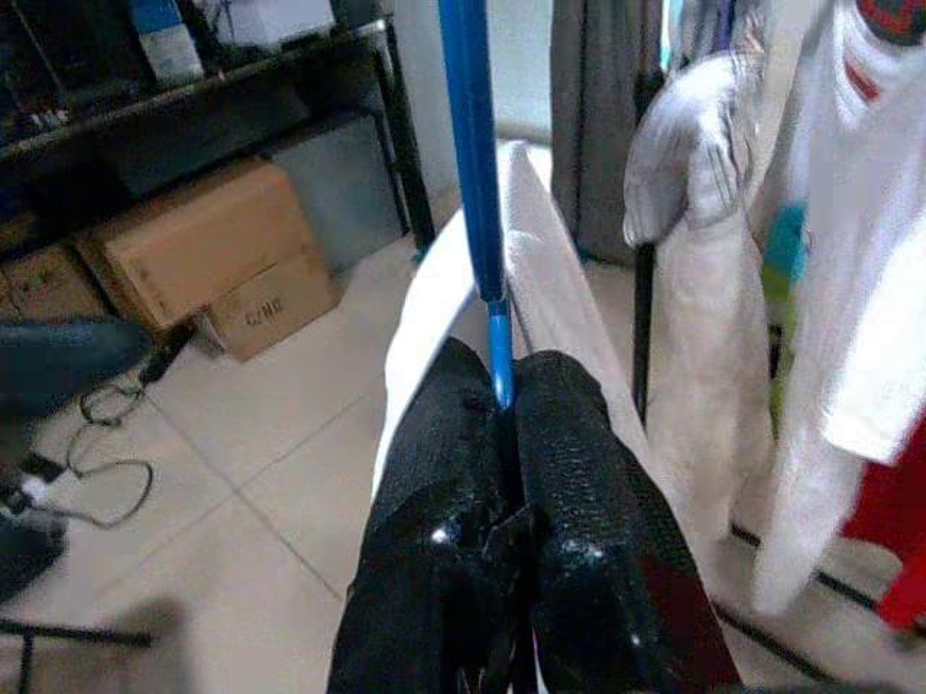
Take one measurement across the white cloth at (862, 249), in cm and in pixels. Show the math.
Real size ≈ 43.0 cm
Edges: (836, 534), (881, 43)
Size in the image = √((881 − 836)² + (534 − 43)²) = 493 px
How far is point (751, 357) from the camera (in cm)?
52.7
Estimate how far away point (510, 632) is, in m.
0.059
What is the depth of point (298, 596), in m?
0.934
